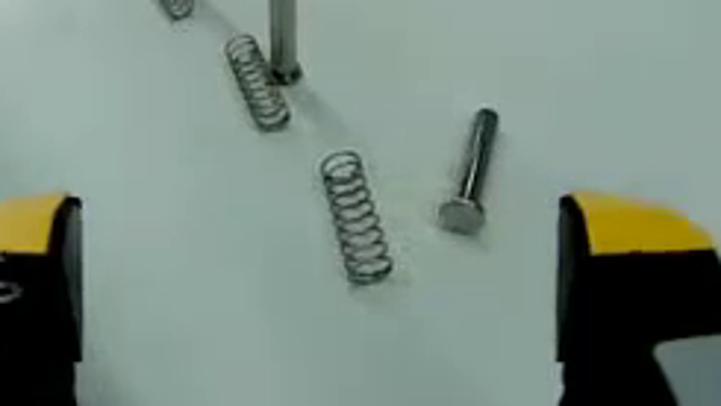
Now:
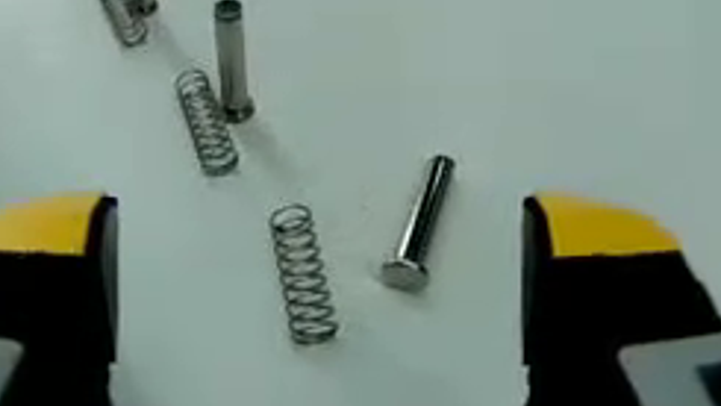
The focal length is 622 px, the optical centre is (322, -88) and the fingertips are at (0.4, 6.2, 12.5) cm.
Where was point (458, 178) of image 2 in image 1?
[501, 131]
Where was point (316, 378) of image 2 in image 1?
[367, 317]
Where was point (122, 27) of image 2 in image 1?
[168, 2]
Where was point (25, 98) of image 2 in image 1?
[72, 67]
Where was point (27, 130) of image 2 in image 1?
[76, 96]
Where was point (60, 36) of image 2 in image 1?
[104, 13]
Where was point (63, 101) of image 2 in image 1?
[111, 69]
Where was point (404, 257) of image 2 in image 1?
[461, 197]
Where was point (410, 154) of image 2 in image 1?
[455, 111]
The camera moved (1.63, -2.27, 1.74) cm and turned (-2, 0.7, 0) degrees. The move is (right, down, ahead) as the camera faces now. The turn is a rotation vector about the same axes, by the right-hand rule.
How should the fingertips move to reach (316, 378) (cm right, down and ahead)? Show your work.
Same point in image 1: (367, 317)
Lens distortion: too large to triangulate
Depth ~ 15.3 cm
Right of the camera ~ -0.2 cm
Down from the camera ~ 14.4 cm
From the fingertips = (right, down, depth) - fingertips = (-0.2, 14.4, 15.3) - (0.4, 6.2, 12.5) = (-0.6, 8.2, 2.8) cm
If I closed now, would that point be between the fingertips? no
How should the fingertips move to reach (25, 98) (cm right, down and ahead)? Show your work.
Same point in image 1: (72, 67)
Lens distortion: too large to triangulate
Depth ~ 25.7 cm
Right of the camera ~ -13.9 cm
Down from the camera ~ 8.7 cm
From the fingertips = (right, down, depth) - fingertips = (-13.9, 8.7, 25.7) - (0.4, 6.2, 12.5) = (-14.3, 2.5, 13.2) cm
If I closed now, would that point be between the fingertips? no
